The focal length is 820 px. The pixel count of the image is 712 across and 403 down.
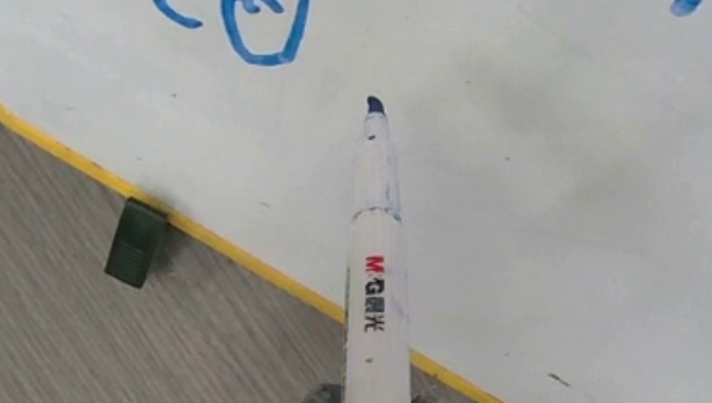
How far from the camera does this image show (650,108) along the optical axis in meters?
0.184

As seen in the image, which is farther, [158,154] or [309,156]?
[158,154]

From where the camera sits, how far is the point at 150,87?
0.237m

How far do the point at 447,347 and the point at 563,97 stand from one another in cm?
9.5

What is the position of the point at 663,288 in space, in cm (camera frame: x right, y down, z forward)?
(8.1, 2.3, 21.0)

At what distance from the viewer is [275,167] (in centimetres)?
23.7

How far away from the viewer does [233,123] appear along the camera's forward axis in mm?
234

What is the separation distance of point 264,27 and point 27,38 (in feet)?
0.253

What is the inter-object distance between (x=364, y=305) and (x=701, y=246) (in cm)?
11.0

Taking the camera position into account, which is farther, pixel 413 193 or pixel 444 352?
pixel 444 352

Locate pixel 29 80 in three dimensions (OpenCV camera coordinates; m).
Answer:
(-0.096, -0.035, 0.253)

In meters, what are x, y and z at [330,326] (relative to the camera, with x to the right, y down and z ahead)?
(-0.009, 0.044, 0.287)

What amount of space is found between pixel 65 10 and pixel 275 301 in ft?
0.374

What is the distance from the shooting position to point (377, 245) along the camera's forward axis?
136mm

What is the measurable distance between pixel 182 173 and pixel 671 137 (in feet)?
0.462

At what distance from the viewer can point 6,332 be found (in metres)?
0.285

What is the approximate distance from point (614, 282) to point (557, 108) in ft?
0.174

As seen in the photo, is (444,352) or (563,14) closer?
(563,14)

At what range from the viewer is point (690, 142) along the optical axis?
7.27 inches

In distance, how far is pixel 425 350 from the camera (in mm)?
258

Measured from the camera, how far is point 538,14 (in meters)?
0.181

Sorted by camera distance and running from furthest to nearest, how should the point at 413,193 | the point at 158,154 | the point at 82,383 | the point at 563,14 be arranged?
the point at 82,383
the point at 158,154
the point at 413,193
the point at 563,14

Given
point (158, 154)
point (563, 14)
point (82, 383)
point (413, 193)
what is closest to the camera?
point (563, 14)
